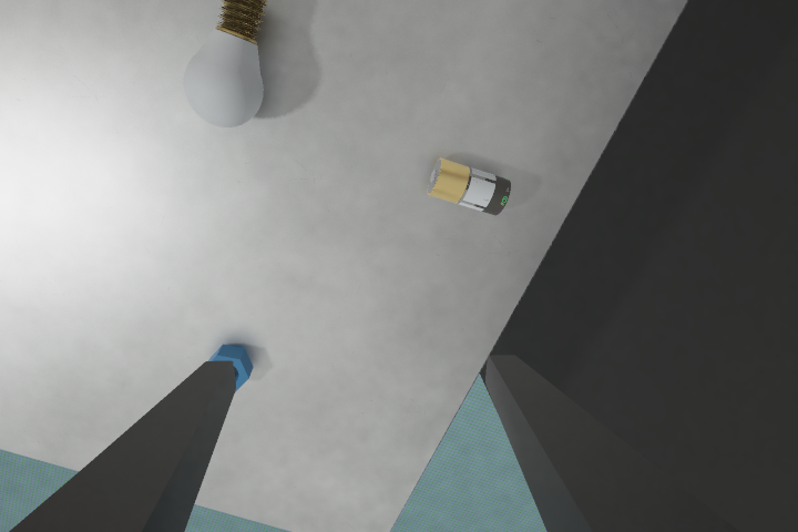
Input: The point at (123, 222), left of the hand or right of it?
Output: left
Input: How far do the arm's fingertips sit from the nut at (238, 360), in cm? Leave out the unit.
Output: 26.6
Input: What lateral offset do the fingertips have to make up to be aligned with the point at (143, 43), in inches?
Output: 5.5 left
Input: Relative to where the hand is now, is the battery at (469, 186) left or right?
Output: right
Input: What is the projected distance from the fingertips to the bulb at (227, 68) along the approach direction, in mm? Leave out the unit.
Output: 187
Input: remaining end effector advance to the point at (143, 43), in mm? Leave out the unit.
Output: 231
